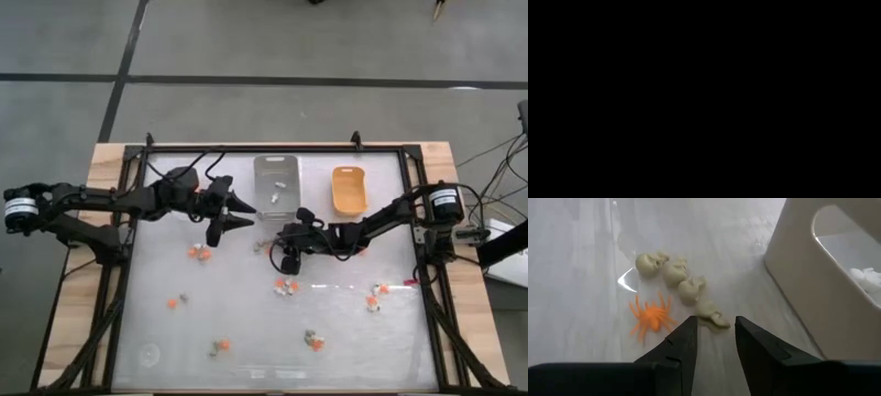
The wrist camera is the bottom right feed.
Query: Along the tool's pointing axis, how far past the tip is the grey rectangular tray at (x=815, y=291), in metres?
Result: 0.005 metres
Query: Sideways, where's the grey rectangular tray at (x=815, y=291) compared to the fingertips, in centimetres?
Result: Right: 5.6 centimetres
